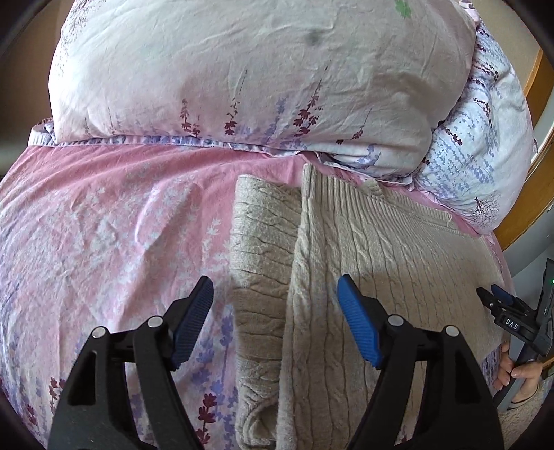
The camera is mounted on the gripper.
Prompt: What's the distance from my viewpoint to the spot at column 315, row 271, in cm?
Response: 12.4 centimeters

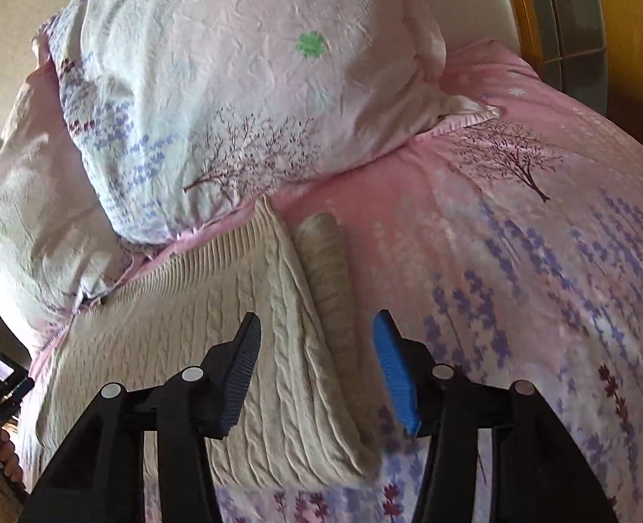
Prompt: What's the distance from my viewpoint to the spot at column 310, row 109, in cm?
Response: 20.9 centimeters

